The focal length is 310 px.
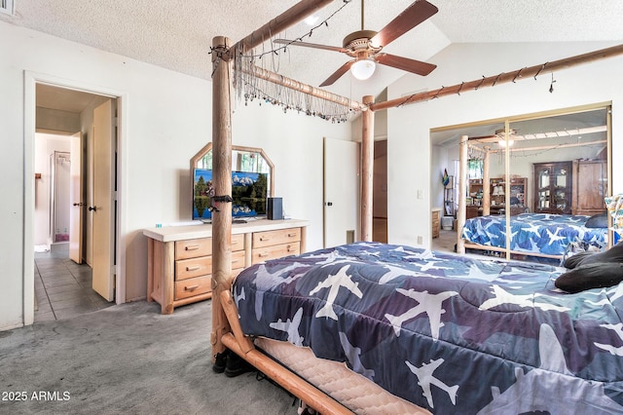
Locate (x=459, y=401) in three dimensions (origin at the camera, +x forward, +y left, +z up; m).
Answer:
(0.95, -0.46, -0.60)

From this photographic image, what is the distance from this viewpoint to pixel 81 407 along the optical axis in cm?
158

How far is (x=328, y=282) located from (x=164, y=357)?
4.74 feet

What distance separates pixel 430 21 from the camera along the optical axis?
3635 mm

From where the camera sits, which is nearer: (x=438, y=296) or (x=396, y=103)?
(x=438, y=296)

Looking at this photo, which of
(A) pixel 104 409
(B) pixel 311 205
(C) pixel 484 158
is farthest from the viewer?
(B) pixel 311 205

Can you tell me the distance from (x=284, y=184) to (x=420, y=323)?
3.51 metres

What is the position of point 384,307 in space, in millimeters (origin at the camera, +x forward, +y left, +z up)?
(1183, -284, -386)

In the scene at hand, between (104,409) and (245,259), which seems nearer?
(104,409)

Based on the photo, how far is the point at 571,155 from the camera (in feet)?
11.1

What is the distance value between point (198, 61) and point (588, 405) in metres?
3.74

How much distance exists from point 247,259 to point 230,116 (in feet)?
6.03

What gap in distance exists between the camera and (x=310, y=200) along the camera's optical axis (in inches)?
189

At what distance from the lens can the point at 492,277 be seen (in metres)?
1.54

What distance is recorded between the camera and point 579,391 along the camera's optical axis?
807 millimetres

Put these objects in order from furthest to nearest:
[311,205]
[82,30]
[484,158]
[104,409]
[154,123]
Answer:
[311,205] > [484,158] > [154,123] > [82,30] > [104,409]

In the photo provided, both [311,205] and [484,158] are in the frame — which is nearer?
[484,158]

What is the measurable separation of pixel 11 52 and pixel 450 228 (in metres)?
4.94

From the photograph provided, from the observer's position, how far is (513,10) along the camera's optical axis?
303 cm

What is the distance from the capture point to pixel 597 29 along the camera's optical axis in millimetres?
3012

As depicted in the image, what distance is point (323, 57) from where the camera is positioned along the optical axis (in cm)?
384

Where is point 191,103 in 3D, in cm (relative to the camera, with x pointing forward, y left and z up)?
(345, 136, 117)

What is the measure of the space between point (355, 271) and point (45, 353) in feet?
7.49
